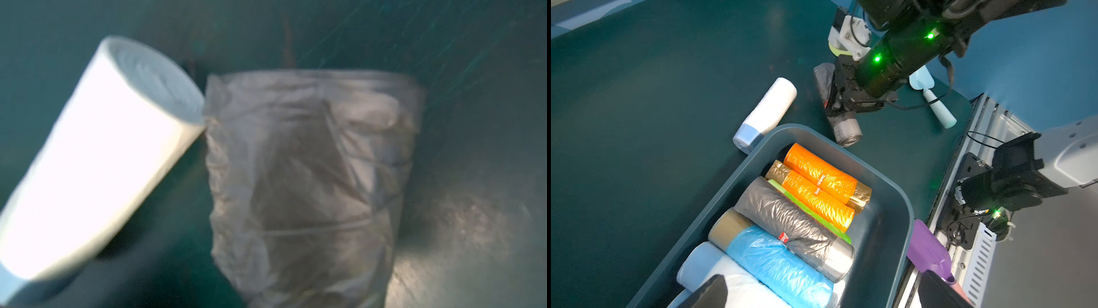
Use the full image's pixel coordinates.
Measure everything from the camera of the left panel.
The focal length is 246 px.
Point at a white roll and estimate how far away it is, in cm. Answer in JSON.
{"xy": [93, 164], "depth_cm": 10.8}
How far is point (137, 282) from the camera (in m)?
0.157
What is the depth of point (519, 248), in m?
0.105
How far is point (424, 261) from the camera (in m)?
0.116
